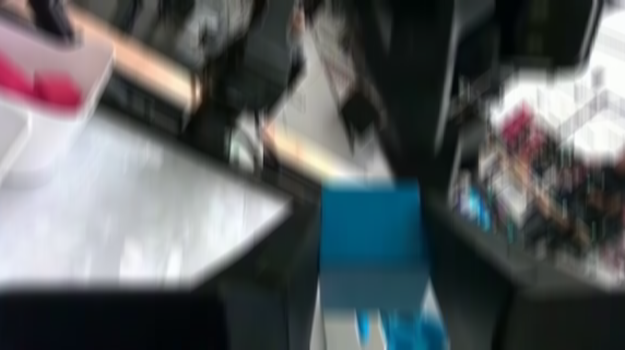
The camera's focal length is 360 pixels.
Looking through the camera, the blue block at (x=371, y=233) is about 97 mm away.
